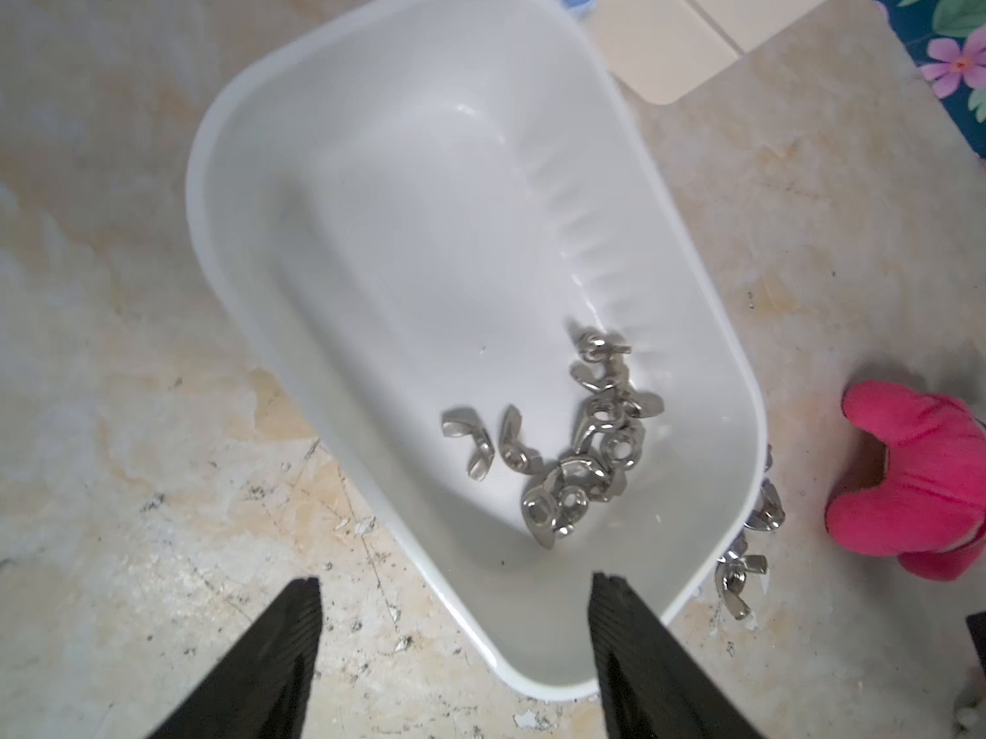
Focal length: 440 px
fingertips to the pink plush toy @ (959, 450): 33.7 cm
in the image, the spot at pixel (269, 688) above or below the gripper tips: below
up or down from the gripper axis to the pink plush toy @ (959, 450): down
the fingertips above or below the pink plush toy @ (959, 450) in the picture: below
